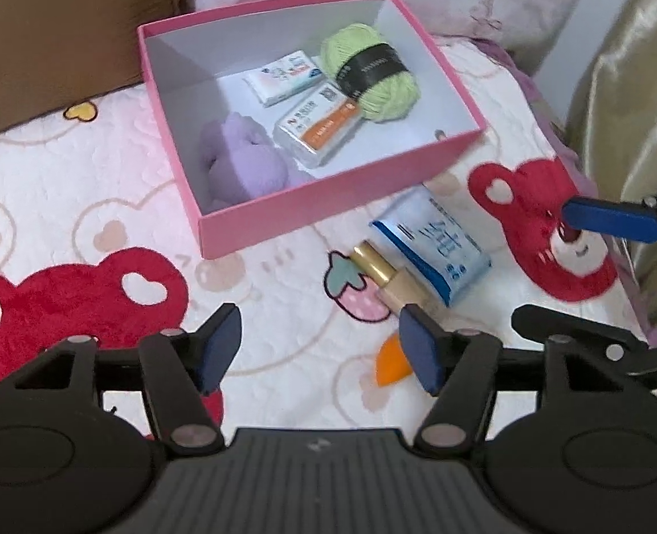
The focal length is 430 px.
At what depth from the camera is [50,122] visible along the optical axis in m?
0.368

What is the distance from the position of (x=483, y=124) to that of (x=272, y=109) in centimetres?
22.6

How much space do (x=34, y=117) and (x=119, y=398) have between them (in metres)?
0.312

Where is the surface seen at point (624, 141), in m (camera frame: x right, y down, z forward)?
(0.616, -0.236, 0.694)

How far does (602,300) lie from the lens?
47.7 centimetres

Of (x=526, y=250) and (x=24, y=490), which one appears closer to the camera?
(x=24, y=490)

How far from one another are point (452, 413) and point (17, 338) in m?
0.395

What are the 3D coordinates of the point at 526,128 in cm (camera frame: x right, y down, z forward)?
(28.0, -18.6, 52.8)

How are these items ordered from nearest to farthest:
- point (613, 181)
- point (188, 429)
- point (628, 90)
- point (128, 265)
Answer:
point (188, 429) < point (128, 265) < point (628, 90) < point (613, 181)

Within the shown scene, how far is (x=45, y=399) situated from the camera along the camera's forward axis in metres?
0.062

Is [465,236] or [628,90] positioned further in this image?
[628,90]

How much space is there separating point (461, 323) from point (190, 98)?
37.9cm

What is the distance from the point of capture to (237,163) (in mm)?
377

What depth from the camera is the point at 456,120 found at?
16.26 inches

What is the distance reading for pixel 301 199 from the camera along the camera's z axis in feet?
1.098

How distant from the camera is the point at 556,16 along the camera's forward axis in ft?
1.802

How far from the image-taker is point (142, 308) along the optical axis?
14.08 inches
